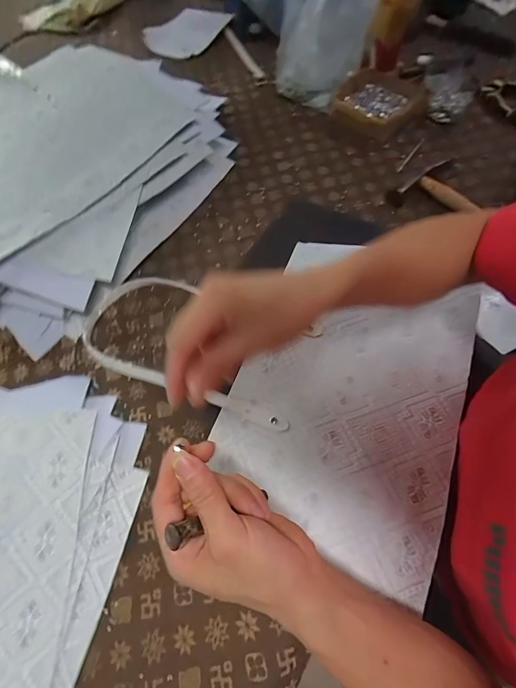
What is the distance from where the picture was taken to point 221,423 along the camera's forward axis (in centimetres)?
40.8

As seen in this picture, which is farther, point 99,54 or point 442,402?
point 99,54

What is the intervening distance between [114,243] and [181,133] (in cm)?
22.2

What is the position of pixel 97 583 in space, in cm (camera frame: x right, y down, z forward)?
(-17.0, 25.4, 35.9)

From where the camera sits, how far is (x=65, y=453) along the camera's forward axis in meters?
0.401

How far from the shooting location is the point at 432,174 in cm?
57.3

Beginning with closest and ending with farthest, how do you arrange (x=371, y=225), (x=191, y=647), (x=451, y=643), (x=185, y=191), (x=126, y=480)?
(x=451, y=643), (x=191, y=647), (x=126, y=480), (x=371, y=225), (x=185, y=191)

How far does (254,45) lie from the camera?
75.8 centimetres

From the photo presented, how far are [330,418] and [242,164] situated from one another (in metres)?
0.495

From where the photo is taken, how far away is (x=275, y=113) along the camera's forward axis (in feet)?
2.210

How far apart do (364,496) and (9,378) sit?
1.607 feet

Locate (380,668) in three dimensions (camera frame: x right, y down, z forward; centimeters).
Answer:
(8.6, 22.8, 23.8)

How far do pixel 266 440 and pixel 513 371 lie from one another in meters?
0.261

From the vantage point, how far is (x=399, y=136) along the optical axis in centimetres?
63.2

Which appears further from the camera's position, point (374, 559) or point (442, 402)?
point (442, 402)

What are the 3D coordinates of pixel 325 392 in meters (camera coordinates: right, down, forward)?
(0.083, 0.060, 0.419)

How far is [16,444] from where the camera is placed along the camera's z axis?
1.339ft

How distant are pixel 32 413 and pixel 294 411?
0.326 meters

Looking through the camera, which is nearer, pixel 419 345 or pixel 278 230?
pixel 419 345

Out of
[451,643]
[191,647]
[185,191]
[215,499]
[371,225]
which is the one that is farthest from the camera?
[185,191]

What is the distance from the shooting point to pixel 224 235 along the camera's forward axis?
0.548 meters

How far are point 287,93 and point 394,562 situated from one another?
31.41 inches

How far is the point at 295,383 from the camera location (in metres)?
0.425
